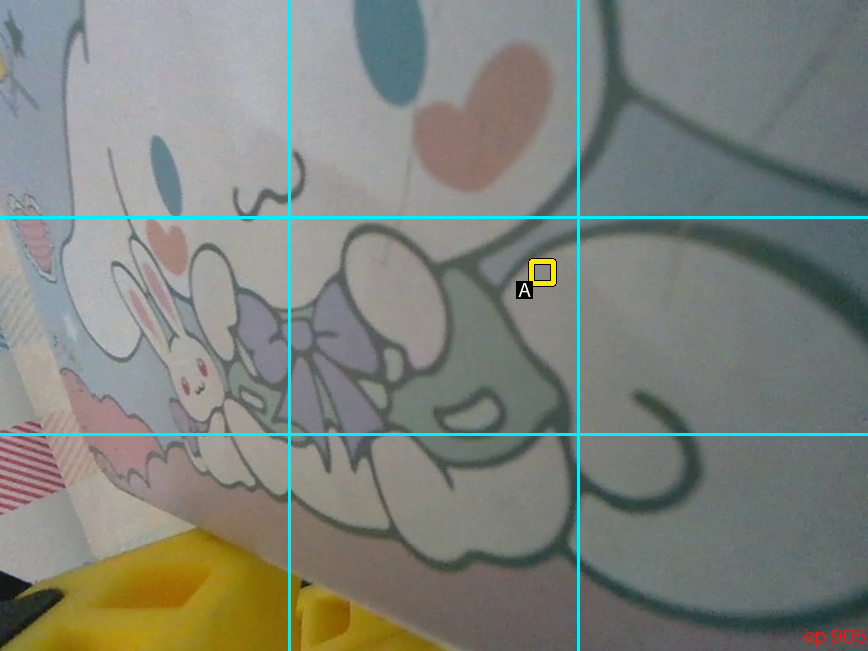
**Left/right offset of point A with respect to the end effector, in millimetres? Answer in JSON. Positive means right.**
{"right_mm": 7}

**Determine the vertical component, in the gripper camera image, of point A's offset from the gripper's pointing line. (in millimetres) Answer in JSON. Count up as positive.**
{"up_mm": 59}

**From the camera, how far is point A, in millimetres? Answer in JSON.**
{"answer_mm": 37}

